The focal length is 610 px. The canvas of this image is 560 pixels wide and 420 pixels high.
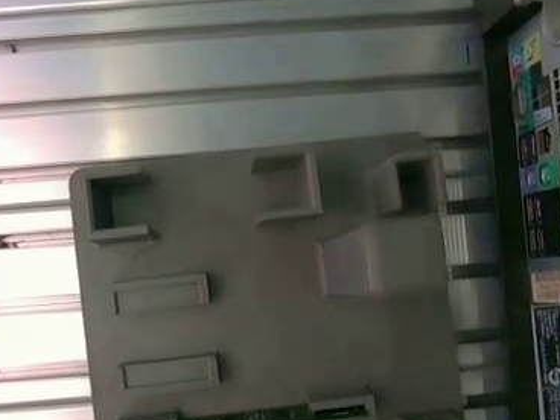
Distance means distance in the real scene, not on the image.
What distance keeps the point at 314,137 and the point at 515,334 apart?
6.52 inches

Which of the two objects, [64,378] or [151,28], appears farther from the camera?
[151,28]

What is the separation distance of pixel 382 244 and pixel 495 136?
0.178m

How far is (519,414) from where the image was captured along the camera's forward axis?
35.8 cm

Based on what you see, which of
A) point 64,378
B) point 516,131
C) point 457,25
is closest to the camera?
point 64,378

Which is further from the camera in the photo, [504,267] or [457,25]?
[457,25]

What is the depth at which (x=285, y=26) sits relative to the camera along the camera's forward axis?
383 mm

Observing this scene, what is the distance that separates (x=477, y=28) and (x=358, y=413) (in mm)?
246

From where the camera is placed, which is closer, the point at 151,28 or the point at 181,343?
the point at 181,343

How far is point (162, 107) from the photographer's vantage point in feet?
1.202

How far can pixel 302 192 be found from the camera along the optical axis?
34.4 cm

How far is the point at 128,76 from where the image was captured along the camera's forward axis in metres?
0.367

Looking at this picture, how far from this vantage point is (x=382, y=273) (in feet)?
0.735

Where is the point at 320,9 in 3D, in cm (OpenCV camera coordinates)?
(2.4, -12.3, 38.4)

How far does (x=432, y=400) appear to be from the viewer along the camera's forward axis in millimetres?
359

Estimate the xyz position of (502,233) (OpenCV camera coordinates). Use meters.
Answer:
(0.130, 0.014, 0.366)

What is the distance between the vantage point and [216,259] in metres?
0.352

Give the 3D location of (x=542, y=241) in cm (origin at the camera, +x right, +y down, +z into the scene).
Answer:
(14.5, 1.8, 34.8)

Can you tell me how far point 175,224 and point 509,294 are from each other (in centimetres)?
19.9

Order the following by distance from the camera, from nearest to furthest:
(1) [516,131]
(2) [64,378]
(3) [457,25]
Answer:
(2) [64,378], (1) [516,131], (3) [457,25]

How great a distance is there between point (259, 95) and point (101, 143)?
0.330ft

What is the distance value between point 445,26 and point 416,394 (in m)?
0.226

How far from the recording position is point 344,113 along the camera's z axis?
378mm
